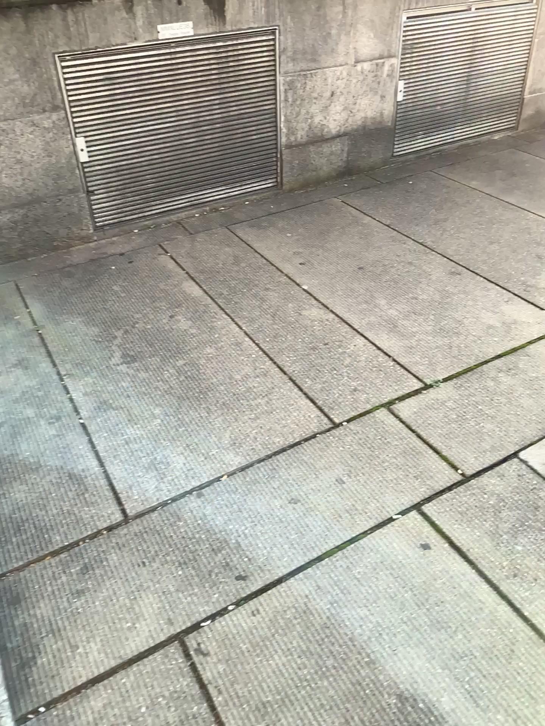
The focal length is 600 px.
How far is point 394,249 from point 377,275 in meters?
0.29

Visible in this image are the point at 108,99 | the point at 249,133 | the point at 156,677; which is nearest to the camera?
the point at 156,677

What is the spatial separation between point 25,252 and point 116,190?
58 centimetres

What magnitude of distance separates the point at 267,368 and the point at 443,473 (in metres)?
0.78

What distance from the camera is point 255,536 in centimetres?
170

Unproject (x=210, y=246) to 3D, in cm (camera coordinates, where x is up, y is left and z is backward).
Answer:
(57, 32, -316)

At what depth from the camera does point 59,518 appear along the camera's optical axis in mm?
1766

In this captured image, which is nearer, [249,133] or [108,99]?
[108,99]

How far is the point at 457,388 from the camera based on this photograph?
2154 mm

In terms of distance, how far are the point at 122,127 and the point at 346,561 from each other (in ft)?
8.10

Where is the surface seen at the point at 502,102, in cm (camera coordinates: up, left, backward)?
(188, -171, -447)

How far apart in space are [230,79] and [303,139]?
24.3 inches

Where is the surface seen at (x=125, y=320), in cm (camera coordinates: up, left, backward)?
(15, 64, -263)

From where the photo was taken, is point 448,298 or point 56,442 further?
point 448,298

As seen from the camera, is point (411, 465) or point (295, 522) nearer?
point (295, 522)

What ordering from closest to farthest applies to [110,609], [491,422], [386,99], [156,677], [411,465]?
[156,677]
[110,609]
[411,465]
[491,422]
[386,99]

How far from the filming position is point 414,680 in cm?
137

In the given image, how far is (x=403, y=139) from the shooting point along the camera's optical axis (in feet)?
13.6

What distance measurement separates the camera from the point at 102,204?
10.7 feet

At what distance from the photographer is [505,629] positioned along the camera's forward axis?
1460 millimetres

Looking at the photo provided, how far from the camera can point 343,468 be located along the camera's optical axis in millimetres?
1892

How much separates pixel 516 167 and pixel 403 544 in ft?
10.3

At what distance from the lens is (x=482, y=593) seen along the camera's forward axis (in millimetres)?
1537
